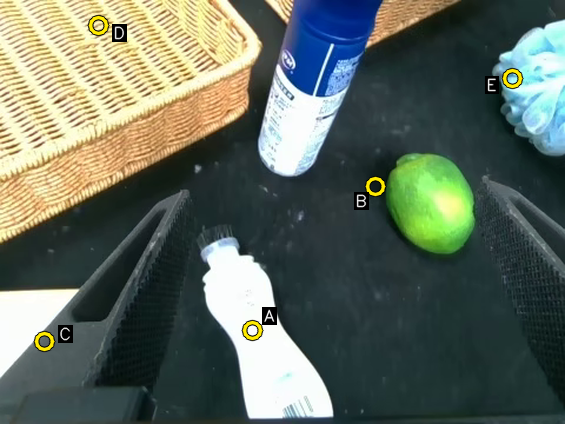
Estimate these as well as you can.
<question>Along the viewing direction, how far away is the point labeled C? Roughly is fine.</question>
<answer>3 in.</answer>
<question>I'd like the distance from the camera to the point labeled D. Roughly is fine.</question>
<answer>13 in.</answer>
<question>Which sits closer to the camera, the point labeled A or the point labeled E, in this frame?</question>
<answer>The point labeled A.</answer>
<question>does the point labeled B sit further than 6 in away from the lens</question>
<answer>Yes.</answer>
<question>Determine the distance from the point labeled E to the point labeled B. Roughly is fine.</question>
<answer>7 in.</answer>
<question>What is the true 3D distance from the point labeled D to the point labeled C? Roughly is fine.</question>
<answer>14 in.</answer>
